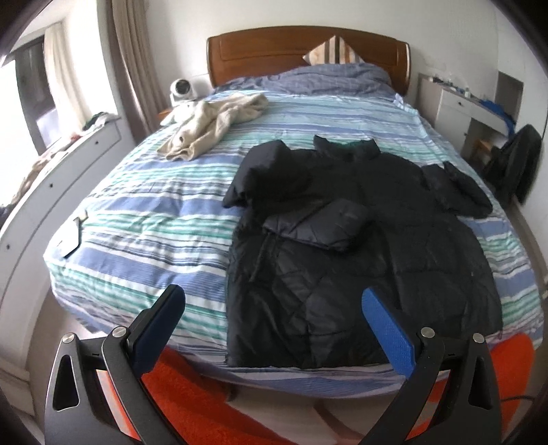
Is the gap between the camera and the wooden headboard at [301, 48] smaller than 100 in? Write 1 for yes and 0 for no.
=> 1
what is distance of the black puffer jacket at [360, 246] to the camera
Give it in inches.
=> It's 12.1 in away.
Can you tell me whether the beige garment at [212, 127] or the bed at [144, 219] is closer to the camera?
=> It looks like the bed is nearer.
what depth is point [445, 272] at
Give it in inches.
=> Depth: 10.2 in.
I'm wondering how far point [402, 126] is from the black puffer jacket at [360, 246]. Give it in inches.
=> About 35.4 in apart.
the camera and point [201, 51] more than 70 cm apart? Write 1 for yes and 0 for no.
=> 1
